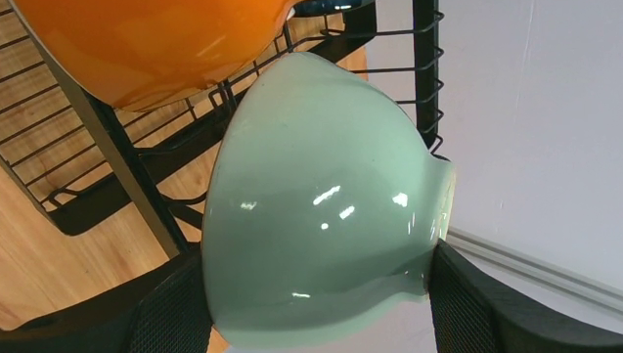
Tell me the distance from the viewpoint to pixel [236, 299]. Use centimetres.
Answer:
12.5 centimetres
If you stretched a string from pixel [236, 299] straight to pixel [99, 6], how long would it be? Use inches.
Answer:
3.3 inches
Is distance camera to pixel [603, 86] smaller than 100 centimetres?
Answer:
yes
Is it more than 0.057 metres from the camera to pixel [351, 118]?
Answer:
yes
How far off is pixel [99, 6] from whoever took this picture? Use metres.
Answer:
0.097 metres
